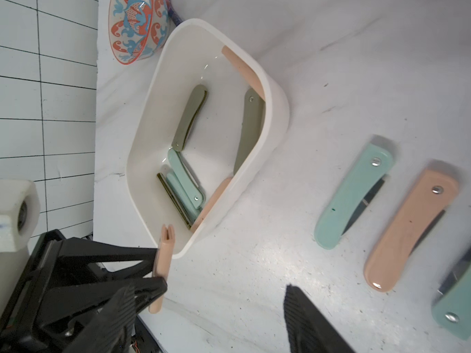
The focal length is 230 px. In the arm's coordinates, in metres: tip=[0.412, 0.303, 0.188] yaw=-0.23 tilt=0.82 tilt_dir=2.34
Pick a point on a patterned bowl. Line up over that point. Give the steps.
Patterned bowl: at (133, 17)
Where the gripper would land: (326, 220)
Error right in the image ≈ -0.286 m
Error up in the image ≈ 0.262 m
Image right, in the arm's axes = (cos(yaw), sin(yaw)) = (cos(-0.23), sin(-0.23)) = (0.974, -0.228)
Image up, in the arm's axes = (-sin(yaw), cos(yaw)) = (0.228, 0.974)
Move = error right × image right + error up × image up = -0.286 × (0.974, -0.228) + 0.262 × (0.228, 0.974) = (-0.219, 0.320) m
Goal = tip + move = (0.412, 0.303) + (-0.219, 0.320) = (0.193, 0.623) m
Distance to move = √((-0.219)² + 0.320²) = 0.388 m
Already lined up (within 0.02 m)? 0.388 ≥ 0.02, so no
